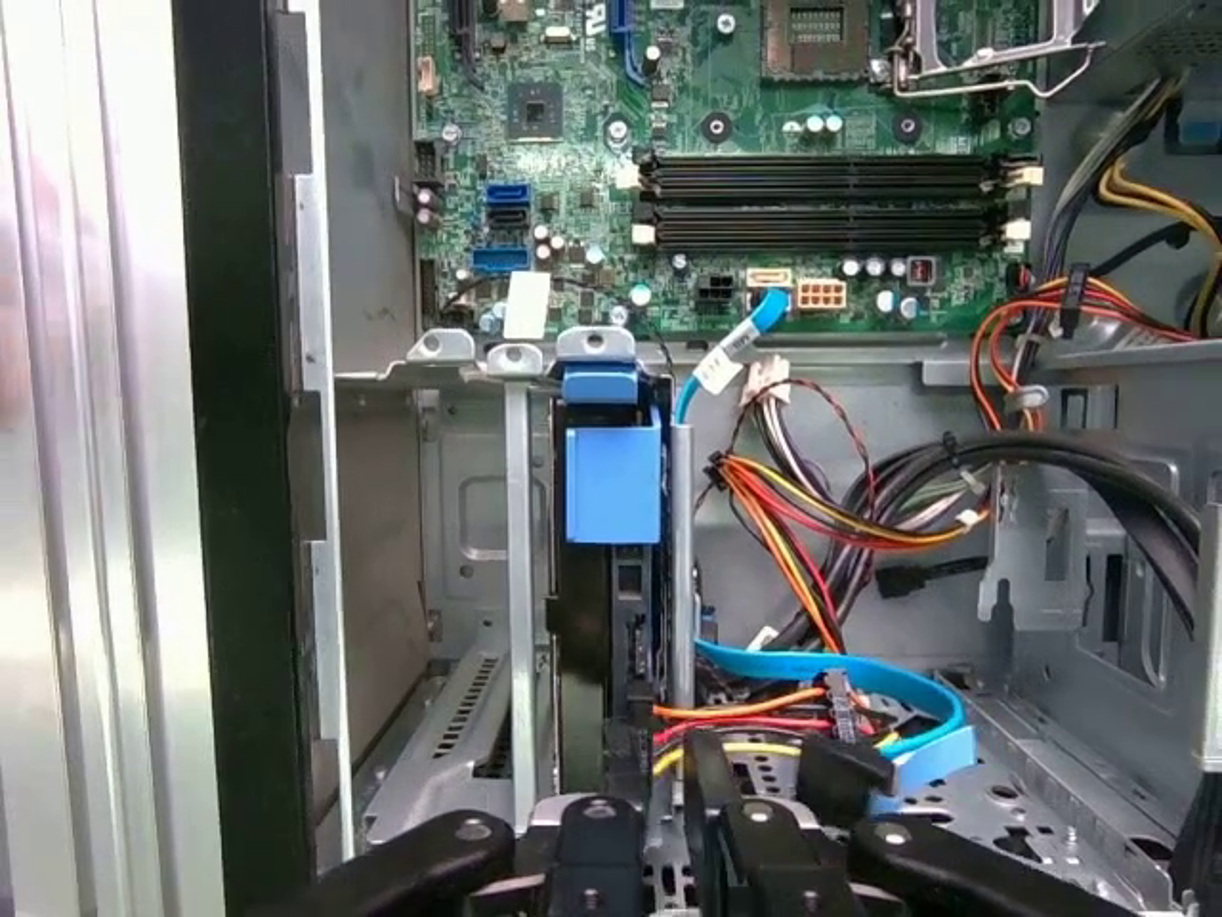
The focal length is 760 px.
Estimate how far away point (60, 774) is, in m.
0.344
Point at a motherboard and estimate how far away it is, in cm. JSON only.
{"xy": [680, 157], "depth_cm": 29.0}
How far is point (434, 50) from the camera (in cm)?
29.2
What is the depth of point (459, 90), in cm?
29.3
